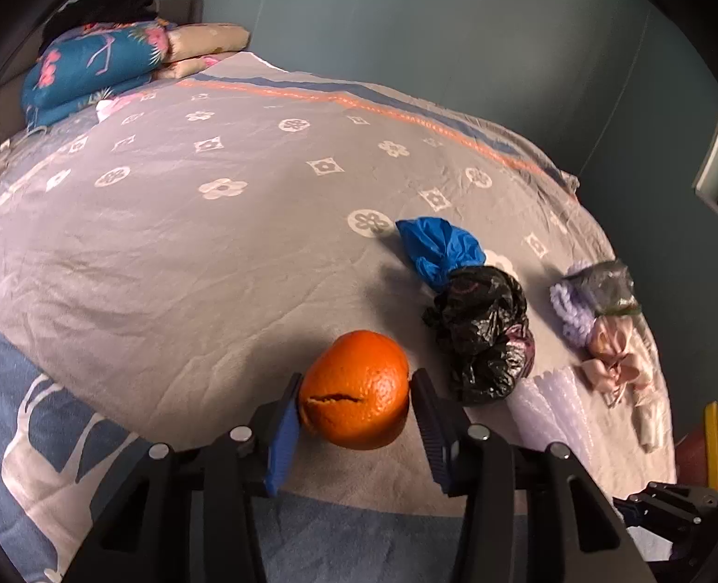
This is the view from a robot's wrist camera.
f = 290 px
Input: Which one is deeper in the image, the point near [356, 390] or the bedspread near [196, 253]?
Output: The bedspread.
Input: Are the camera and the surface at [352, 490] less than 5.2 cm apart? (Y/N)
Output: N.
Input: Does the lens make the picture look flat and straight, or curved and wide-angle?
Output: Curved and wide-angle
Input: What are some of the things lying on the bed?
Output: Orange fruit, crumpled plastic bags, scrunchies, folded fabric
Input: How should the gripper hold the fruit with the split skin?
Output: Gently, without squeezing hard
